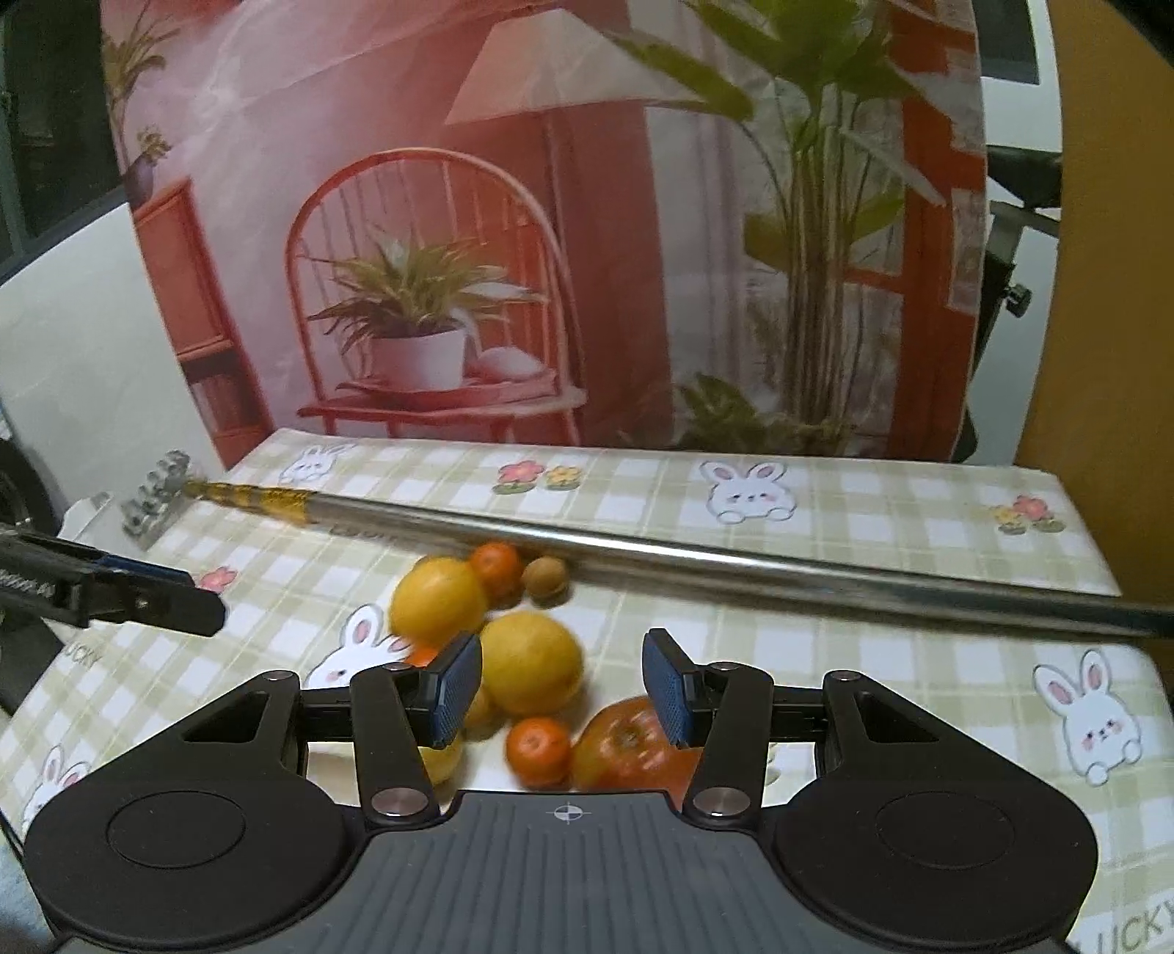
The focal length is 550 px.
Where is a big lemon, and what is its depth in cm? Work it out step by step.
Location: (532, 660)
Endpoints: (531, 610), (534, 714)
Span in pixels = sqrt((534 - 531)^2 + (714 - 610)^2) = 104 px
Real span: about 5.6 cm
Distance = focal length * real span / span in pixels = 550 * 5.6 / 104 = 29.6 cm
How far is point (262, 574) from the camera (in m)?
0.434
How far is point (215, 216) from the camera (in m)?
0.616
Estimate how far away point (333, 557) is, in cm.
43.9
